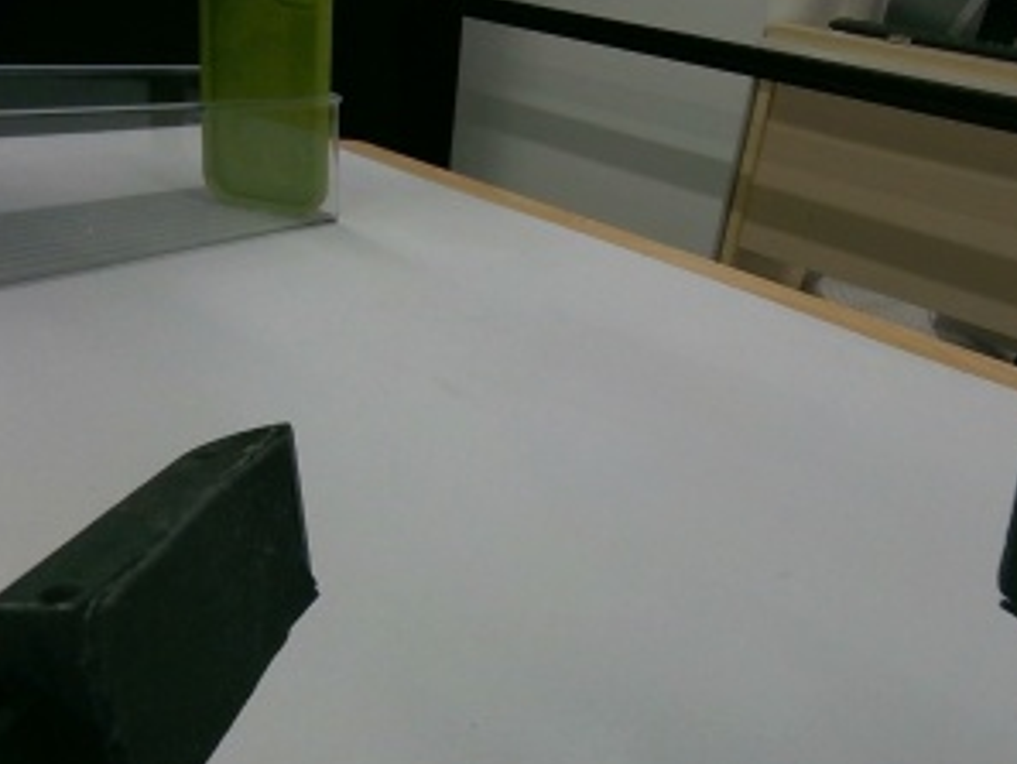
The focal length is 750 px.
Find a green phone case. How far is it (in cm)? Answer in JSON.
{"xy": [268, 138], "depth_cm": 40.3}
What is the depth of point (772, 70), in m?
1.081
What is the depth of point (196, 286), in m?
0.356
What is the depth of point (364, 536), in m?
0.225
